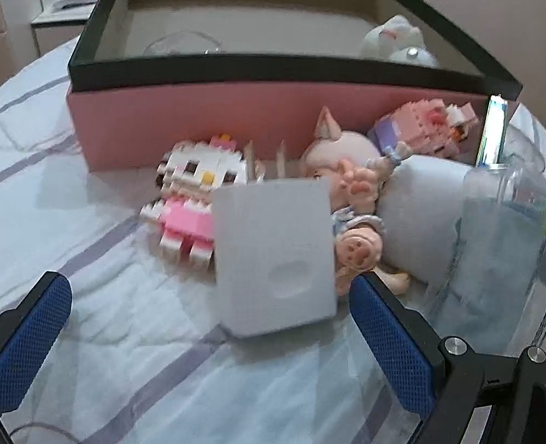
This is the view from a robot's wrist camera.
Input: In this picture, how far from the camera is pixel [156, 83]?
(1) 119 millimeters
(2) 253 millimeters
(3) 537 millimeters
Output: 1
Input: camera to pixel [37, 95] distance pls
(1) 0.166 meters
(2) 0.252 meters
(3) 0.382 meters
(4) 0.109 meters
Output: 1
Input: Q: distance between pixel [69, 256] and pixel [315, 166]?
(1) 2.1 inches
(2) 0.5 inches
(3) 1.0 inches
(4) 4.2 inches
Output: 4
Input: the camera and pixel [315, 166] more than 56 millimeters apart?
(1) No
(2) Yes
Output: 2
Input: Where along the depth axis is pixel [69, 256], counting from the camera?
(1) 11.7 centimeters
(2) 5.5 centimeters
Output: 1
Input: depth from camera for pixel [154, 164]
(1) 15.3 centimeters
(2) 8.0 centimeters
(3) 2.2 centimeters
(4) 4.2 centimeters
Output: 1
